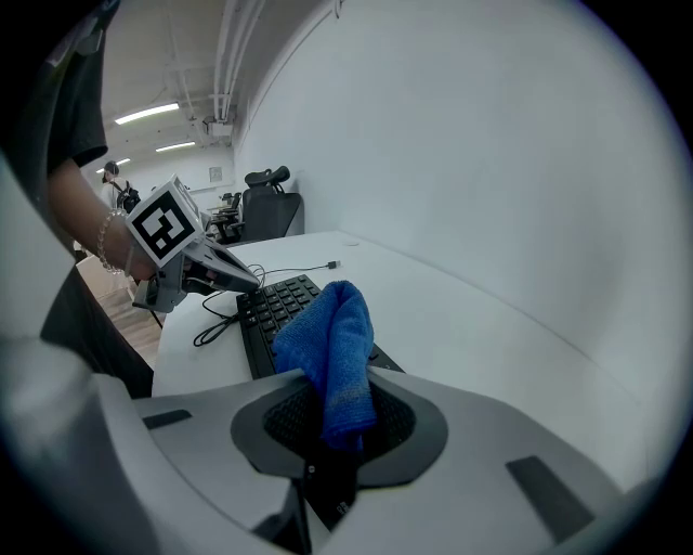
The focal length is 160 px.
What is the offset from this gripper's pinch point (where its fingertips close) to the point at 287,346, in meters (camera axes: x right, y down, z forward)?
(-0.024, -0.018, -0.022)

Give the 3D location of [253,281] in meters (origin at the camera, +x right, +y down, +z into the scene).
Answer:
(-0.143, -0.001, 0.241)

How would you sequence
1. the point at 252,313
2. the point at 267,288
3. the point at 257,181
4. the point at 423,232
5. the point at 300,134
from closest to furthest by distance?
the point at 252,313 < the point at 267,288 < the point at 423,232 < the point at 300,134 < the point at 257,181

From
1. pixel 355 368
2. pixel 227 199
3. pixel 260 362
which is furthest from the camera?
pixel 227 199

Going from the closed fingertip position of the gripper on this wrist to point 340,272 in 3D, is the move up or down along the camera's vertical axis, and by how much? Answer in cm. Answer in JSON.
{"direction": "up", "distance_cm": 7.4}

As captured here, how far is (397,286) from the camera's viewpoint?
316 millimetres

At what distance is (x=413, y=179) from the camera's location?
394mm

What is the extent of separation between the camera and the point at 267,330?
0.19m

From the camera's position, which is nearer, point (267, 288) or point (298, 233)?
point (267, 288)

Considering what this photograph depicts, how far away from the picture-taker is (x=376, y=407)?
0.228 feet

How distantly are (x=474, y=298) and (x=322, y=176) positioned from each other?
79.3 centimetres

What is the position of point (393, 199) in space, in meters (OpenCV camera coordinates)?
(0.155, -0.254, 0.465)

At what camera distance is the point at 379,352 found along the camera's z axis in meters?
0.18

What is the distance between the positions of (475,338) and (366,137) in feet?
2.14

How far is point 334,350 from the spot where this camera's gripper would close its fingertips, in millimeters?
22

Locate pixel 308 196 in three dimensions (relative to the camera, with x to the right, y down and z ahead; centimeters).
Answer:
(-20.4, -48.8, 86.4)

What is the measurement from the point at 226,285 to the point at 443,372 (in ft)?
1.01

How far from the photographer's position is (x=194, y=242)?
0.16 meters

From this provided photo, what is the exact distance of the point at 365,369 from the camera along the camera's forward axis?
0.08 meters

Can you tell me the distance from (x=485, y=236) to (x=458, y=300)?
16.3 centimetres

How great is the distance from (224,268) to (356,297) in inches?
7.58

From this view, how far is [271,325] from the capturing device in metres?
0.20

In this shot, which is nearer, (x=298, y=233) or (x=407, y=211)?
(x=407, y=211)

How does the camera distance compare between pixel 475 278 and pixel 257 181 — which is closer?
pixel 475 278

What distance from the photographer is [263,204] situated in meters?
0.96

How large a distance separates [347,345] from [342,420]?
0.04m

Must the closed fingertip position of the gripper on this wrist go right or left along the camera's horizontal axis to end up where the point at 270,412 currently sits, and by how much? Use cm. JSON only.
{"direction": "left", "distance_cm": 2.2}
